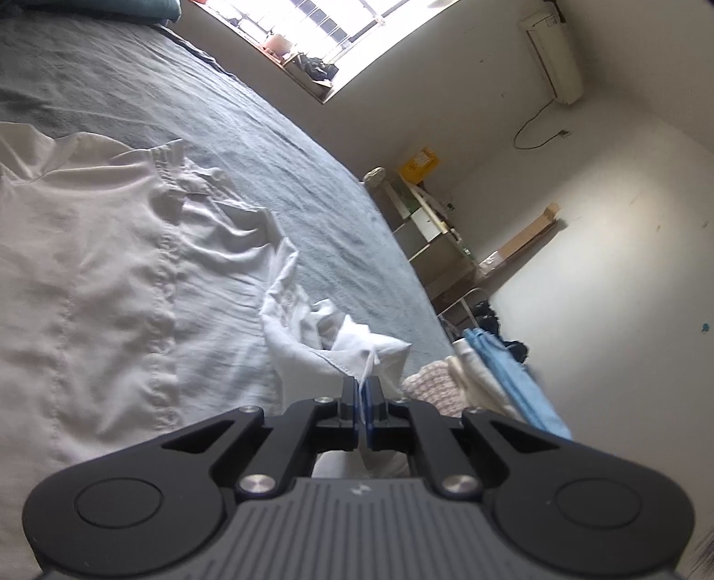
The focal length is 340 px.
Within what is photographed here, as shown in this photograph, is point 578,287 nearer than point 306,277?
No

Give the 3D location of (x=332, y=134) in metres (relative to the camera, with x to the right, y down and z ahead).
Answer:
(-0.163, -1.035, 2.122)

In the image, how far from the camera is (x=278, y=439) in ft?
0.24

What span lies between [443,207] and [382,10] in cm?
178.7

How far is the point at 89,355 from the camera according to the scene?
0.649 feet

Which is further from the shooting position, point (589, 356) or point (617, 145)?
point (617, 145)

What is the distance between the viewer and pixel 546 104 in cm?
223.8

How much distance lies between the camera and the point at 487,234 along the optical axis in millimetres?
2193

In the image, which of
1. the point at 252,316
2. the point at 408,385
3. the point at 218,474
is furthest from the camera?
the point at 408,385

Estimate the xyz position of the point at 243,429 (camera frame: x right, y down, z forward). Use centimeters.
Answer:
(-2.8, 3.4, 7.6)

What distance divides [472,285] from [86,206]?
2.00 meters

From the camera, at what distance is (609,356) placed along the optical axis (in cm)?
134.4

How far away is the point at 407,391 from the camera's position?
0.55m

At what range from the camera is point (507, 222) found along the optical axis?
2128mm

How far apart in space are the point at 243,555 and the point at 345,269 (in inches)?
27.70

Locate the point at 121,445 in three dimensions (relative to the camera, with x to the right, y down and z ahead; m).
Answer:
(-0.164, 0.105, 0.178)

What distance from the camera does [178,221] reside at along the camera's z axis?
382 mm

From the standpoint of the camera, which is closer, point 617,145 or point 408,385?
point 408,385

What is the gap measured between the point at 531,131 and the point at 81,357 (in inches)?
116.22

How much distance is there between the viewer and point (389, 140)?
222.7cm

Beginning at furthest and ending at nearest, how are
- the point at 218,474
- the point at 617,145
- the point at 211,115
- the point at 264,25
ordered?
the point at 264,25 → the point at 617,145 → the point at 211,115 → the point at 218,474

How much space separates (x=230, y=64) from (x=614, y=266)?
2.51 m

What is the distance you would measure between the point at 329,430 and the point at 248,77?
7.318ft
